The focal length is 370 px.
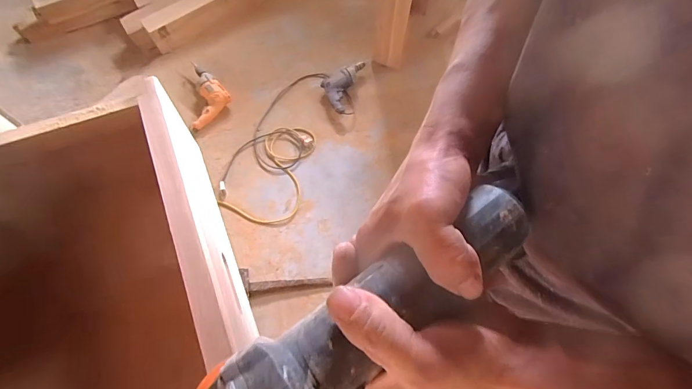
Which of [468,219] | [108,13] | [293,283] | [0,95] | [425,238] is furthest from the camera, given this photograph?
[108,13]

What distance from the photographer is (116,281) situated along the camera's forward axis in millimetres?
471

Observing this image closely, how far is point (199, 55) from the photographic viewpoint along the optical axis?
68.14 inches

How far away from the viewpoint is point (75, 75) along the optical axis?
5.603 feet

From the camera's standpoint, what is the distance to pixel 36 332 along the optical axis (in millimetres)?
414

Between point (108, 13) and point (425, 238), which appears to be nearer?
point (425, 238)

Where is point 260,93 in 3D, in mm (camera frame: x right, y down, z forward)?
(-378, -451, 1633)

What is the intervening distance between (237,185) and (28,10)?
61.03 inches

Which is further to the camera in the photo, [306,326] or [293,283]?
[293,283]

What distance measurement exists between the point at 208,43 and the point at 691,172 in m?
1.917

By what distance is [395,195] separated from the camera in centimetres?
23.9

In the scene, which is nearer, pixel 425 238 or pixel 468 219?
pixel 425 238

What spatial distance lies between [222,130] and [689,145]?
1.532 metres

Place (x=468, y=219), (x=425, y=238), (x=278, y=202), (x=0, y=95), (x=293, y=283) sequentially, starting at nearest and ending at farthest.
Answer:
(x=425, y=238)
(x=468, y=219)
(x=293, y=283)
(x=278, y=202)
(x=0, y=95)

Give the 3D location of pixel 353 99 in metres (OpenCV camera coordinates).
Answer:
(0.034, -0.412, 1.592)

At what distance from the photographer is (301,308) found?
1248 mm

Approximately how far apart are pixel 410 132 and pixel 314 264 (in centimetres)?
67.2

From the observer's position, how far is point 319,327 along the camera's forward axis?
217 mm

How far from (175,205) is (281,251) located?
98.3 centimetres

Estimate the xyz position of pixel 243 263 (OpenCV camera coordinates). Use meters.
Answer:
(-0.356, 0.241, 1.275)

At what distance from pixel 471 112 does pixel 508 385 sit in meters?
0.176

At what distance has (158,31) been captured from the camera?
161.3 cm

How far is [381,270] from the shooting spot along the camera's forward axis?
229 mm
